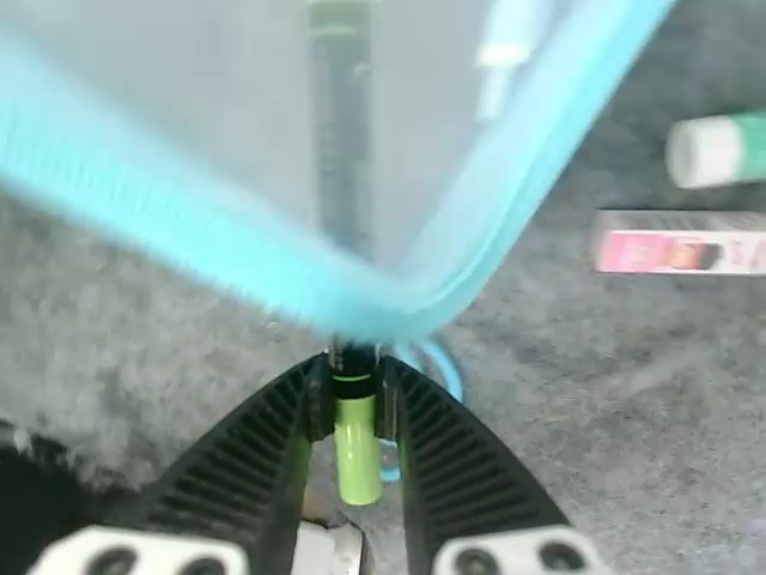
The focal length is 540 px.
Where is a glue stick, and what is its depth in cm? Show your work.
Position in the image: (718, 146)
Endpoints: (713, 116), (720, 186)
Size in the image = √((720 − 713)² + (186 − 116)²) = 70 px
Actual size ≈ 2.0 cm
Distance from the camera = focal length × actual size ÷ size in the image = 540 × 2.0 ÷ 70 = 15.4 cm
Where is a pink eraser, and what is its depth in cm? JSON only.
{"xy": [676, 246], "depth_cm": 17.4}
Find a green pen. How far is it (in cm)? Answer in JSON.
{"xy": [353, 449], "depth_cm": 13.4}
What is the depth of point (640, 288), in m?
0.20
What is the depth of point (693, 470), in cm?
24.3
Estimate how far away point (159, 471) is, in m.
0.27
